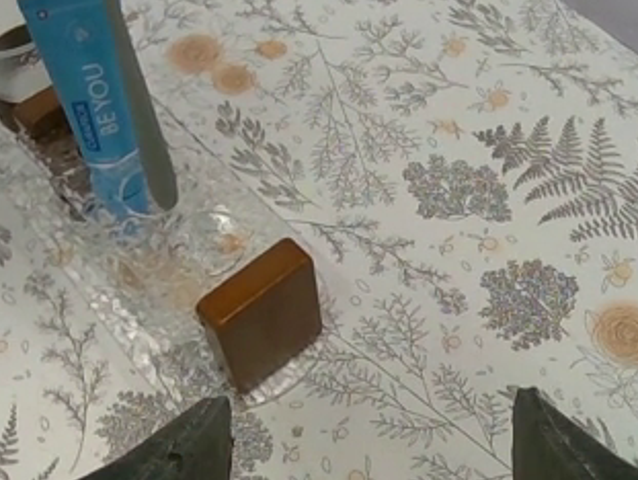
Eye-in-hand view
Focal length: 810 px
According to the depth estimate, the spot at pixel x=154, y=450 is 11.4 cm from the camera.
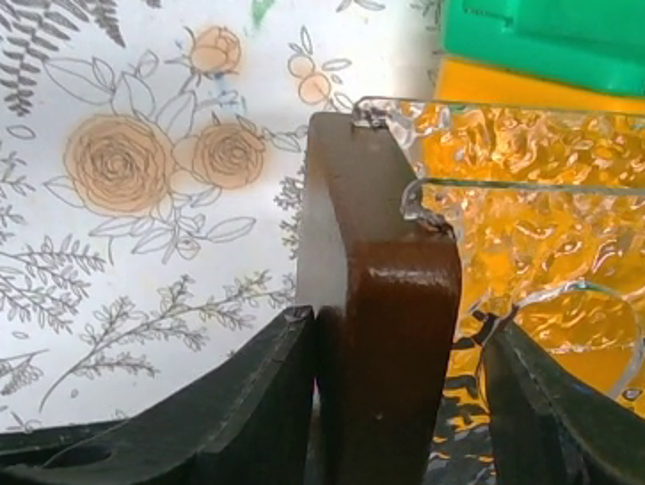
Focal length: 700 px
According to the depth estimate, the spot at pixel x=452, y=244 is 11.1 cm from the camera.
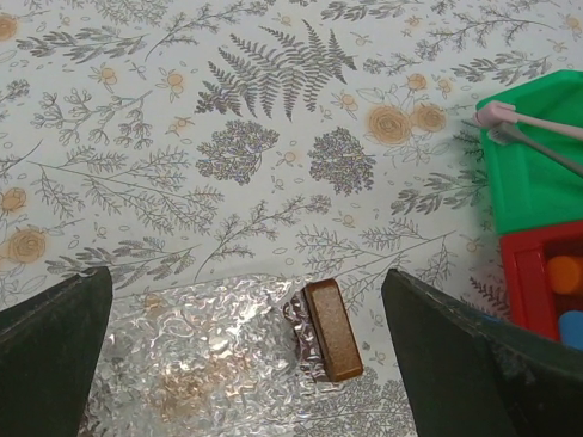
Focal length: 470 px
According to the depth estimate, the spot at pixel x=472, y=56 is 47.2 cm from the camera.
